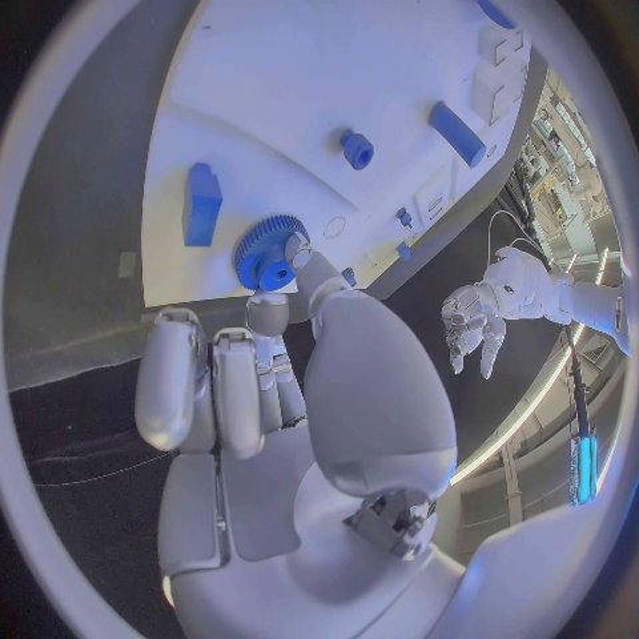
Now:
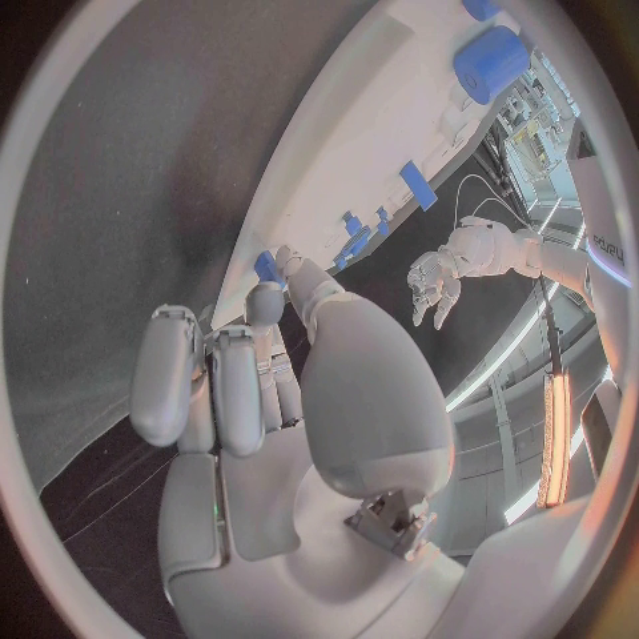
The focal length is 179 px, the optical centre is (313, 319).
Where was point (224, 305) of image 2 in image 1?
[154, 261]
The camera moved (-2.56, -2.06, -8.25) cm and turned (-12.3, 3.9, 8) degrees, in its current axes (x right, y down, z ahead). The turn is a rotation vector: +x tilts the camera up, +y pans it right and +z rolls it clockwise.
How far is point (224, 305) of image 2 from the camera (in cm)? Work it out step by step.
Same point in image 1: (154, 261)
Lens distortion: too large to triangulate
Estimated depth ≈ 15.2 cm
